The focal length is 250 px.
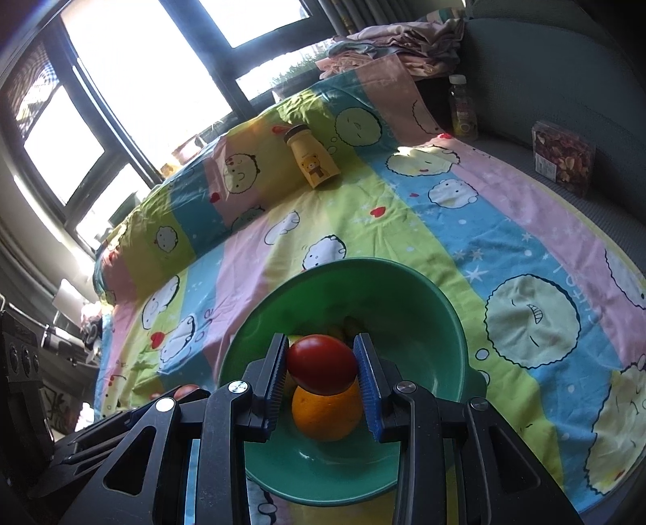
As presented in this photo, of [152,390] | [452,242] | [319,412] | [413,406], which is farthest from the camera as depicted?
[152,390]

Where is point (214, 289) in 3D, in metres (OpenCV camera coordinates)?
(-0.194, 0.024, 0.424)

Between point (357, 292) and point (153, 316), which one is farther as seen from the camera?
point (153, 316)

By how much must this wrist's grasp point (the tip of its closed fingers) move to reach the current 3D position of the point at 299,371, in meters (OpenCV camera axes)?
(-0.010, 0.005, -0.027)

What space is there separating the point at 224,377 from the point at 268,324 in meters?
0.073

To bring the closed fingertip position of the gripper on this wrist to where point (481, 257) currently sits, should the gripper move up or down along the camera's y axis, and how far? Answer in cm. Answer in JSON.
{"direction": "up", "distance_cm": 5.9}

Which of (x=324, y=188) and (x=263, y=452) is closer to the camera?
(x=263, y=452)

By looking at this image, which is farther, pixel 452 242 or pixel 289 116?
pixel 289 116

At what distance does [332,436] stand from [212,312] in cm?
29.7

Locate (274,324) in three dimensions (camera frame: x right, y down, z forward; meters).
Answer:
(-0.049, 0.051, 0.258)

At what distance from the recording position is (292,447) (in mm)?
196

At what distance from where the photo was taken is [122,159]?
850 mm

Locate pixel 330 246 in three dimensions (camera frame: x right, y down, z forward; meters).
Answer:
(0.014, -0.044, 0.359)

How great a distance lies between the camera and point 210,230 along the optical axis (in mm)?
586

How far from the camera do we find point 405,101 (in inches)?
18.50

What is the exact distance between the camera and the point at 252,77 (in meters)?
0.915

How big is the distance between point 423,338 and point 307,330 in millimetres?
130

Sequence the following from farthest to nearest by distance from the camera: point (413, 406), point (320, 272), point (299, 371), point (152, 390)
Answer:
point (152, 390), point (320, 272), point (299, 371), point (413, 406)

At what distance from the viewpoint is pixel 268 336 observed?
254 millimetres

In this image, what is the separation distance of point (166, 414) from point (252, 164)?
1.864 ft

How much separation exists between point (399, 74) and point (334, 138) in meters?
0.231

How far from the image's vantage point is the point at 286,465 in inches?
6.64

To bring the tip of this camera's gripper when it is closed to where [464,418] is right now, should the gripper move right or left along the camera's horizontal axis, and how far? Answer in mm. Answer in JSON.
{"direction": "right", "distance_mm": 45}

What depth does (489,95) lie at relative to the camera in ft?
1.132

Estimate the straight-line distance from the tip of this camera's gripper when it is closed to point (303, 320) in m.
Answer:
0.148

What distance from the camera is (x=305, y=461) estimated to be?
182mm

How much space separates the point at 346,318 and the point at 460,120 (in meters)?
0.521
